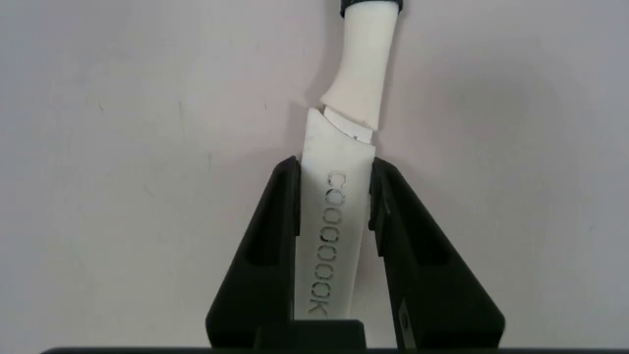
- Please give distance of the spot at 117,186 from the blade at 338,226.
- About 8.8 cm.
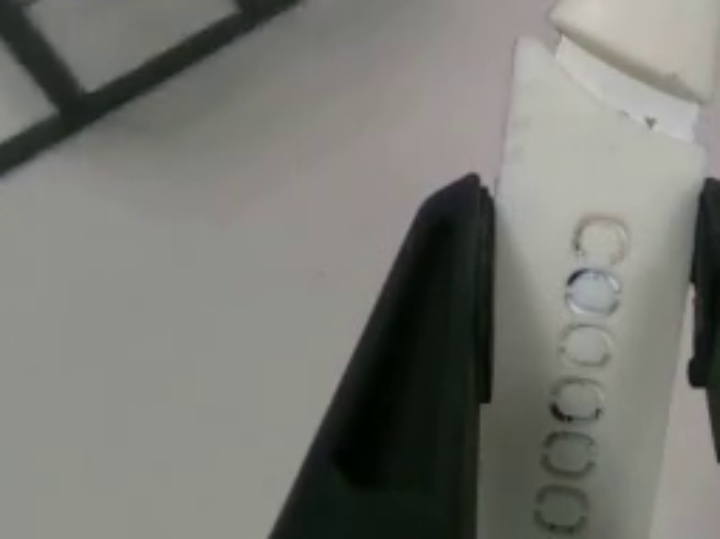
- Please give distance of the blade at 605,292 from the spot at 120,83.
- About 25.5 cm.
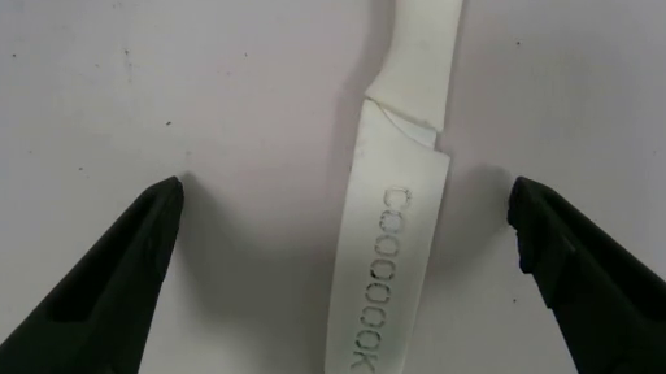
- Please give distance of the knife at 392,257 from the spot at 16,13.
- About 12.2 cm.
